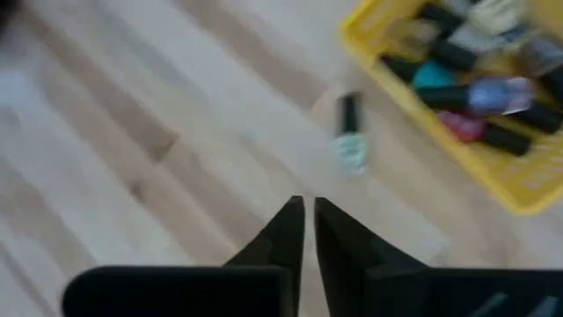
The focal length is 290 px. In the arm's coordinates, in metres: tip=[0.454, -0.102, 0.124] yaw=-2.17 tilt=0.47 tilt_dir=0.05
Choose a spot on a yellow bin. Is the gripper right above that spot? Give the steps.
Yellow bin: at (520, 198)
Where the gripper would land: (342, 185)
Error right in the picture ≈ 0.100 m
Error up in the picture ≈ -0.001 m
Picture right, in the arm's axes = (cos(yaw), sin(yaw)) = (cos(-2.17), sin(-2.17)) = (-0.564, -0.826)
Picture up, in the arm's axes = (-sin(yaw), cos(yaw)) = (0.826, -0.564)
Move = error right * picture right + error up * picture up = 0.100 * (-0.564, -0.826) + (-0.001) * (0.826, -0.564) = (-0.057, -0.082) m
New position = tip + move = (0.454, -0.102) + (-0.057, -0.082) = (0.397, -0.184) m
Length of the move = sqrt((-0.057)^2 + (-0.082)^2) = 0.100 m
Lined up (within 0.02 m)? 0.100 >= 0.02, so no
